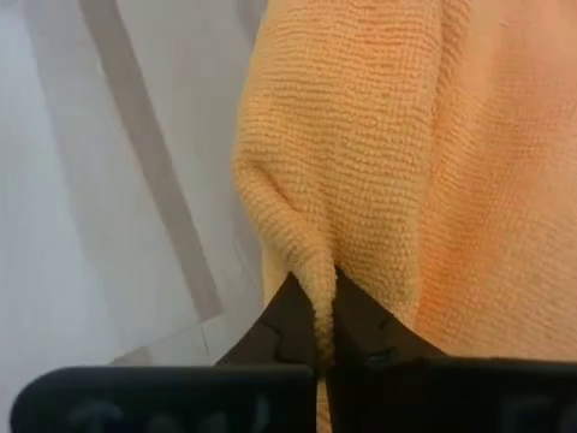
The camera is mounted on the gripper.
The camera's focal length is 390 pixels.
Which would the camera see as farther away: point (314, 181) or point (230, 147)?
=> point (230, 147)
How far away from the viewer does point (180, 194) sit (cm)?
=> 12.3
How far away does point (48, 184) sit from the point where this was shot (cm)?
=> 13.2
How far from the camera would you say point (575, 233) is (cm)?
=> 11.7
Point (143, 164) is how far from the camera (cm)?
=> 12.7
